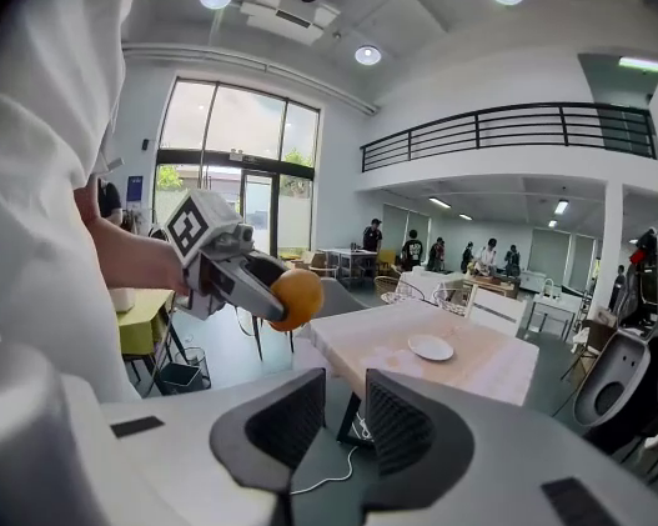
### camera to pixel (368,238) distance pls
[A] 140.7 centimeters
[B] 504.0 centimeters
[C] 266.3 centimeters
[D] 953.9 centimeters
B

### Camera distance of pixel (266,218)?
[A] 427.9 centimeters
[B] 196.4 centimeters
A

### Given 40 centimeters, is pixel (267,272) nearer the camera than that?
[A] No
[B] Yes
B

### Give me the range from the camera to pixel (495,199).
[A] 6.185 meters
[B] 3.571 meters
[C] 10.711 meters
B

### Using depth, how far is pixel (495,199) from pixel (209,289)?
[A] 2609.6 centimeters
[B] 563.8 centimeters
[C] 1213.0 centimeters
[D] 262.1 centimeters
B

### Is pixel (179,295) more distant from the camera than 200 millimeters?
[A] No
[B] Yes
B

